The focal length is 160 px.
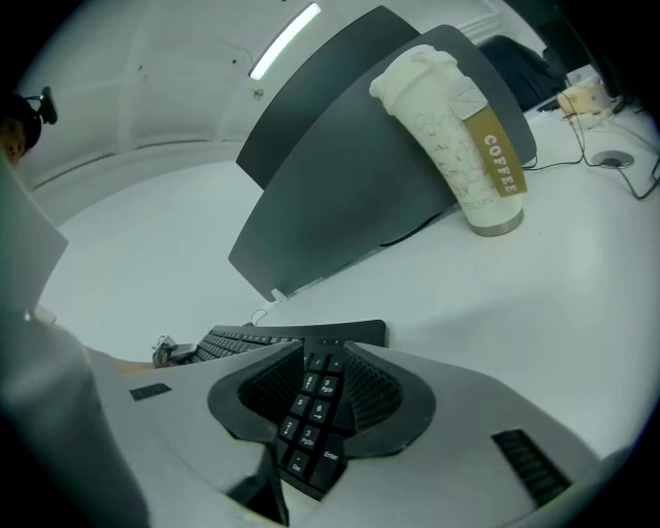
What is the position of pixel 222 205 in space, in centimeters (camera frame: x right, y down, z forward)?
(-121.9, -67.6, 153.8)

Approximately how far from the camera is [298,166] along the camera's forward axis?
0.827 feet

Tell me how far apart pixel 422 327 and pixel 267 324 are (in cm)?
43.9

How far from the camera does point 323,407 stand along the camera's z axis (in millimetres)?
93

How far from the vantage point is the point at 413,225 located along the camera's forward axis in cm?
24.9

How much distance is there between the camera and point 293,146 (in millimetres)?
350

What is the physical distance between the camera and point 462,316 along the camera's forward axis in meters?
0.097

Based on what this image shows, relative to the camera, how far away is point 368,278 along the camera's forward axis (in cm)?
25.2

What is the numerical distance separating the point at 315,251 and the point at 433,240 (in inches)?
9.43

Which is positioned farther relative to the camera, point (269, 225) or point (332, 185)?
point (269, 225)

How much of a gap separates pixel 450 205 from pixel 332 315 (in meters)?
0.262

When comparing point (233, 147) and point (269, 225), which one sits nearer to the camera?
point (269, 225)

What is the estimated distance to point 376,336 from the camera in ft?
0.451

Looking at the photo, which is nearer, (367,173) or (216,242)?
(367,173)

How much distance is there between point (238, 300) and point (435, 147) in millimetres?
1077

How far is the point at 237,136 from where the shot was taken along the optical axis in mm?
2349

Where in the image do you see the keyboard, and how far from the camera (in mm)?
[308,408], 96 mm

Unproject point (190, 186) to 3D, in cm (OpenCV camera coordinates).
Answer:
(-156.3, -88.9, 131.5)
